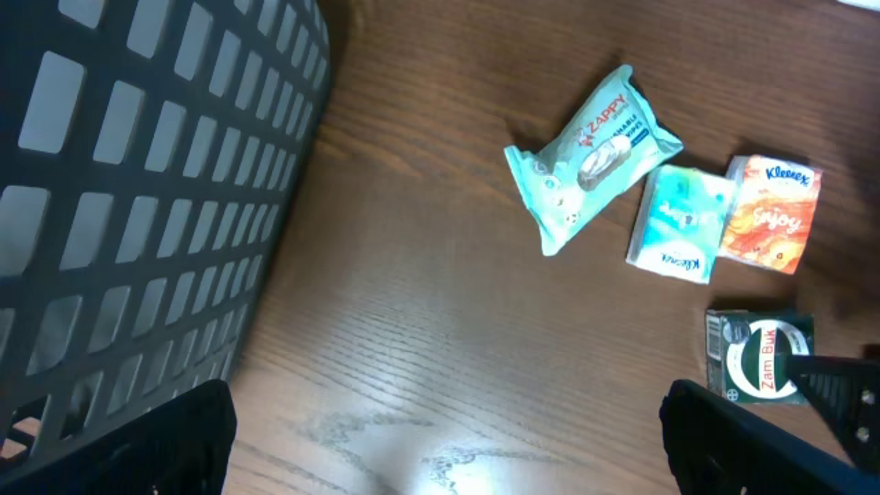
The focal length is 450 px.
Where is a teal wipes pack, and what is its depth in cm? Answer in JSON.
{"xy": [612, 145], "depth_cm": 29.6}
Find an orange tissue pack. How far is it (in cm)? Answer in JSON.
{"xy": [774, 211], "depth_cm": 29.8}
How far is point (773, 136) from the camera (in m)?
0.323
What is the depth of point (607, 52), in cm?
33.0
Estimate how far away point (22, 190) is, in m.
0.116
